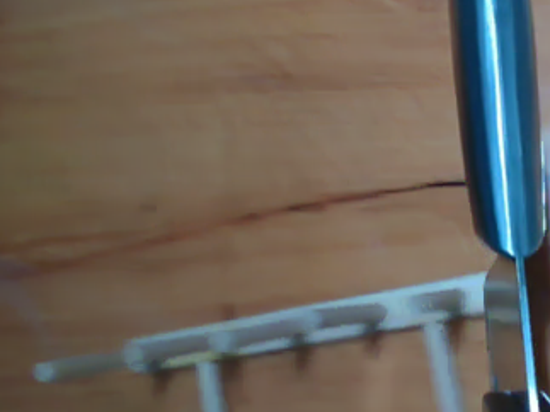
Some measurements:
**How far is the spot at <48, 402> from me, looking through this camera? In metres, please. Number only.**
0.485

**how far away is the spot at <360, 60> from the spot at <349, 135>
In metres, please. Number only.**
0.042

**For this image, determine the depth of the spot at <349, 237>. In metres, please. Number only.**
0.419

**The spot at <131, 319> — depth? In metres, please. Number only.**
0.468

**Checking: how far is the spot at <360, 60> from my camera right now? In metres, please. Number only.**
0.428

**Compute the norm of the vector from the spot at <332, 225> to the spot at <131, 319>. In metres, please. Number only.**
0.135

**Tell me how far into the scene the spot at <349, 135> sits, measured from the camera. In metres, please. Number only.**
0.426

